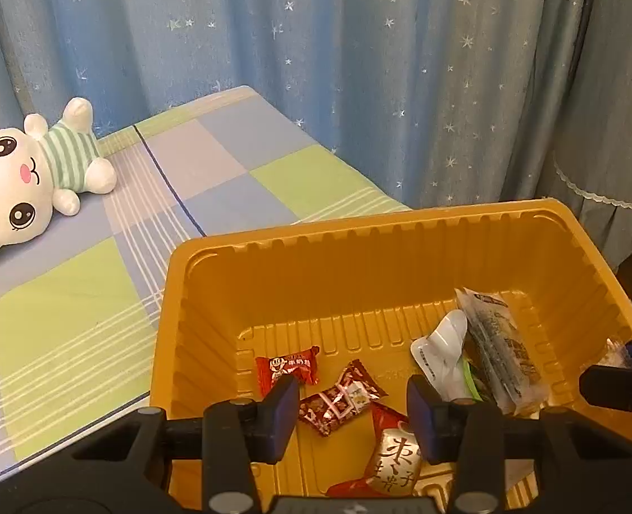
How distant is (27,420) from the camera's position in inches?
9.54

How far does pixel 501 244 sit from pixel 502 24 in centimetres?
88.8

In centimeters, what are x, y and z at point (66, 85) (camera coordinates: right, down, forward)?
(-38.2, -26.2, 51.8)

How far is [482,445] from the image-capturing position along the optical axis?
0.243 feet

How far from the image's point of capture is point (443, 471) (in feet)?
0.689

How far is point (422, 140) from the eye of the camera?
1095mm

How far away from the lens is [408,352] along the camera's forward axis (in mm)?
268

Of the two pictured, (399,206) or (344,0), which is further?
(344,0)

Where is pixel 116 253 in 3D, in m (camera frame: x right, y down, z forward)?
(-0.182, -0.005, 0.355)

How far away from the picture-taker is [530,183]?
3.836 feet

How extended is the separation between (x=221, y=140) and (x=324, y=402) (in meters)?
0.345

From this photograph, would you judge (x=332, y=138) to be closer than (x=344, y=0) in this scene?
No

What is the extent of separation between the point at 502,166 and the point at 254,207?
3.272 feet

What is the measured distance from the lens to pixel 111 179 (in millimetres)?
410

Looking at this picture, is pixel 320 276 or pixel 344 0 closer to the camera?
pixel 320 276

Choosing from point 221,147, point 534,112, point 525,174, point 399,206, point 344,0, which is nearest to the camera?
point 399,206

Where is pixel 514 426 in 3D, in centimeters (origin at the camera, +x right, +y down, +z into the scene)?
(4.6, 3.9, 8.5)

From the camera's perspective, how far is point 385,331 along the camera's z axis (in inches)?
11.09

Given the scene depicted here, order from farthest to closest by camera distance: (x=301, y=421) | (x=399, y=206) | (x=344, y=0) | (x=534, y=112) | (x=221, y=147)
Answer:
1. (x=534, y=112)
2. (x=344, y=0)
3. (x=221, y=147)
4. (x=399, y=206)
5. (x=301, y=421)

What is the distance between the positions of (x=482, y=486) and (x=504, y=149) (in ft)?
3.979

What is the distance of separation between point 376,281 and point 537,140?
105.4 cm

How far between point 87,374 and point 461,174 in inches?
45.33

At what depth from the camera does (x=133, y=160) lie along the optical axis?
0.465m
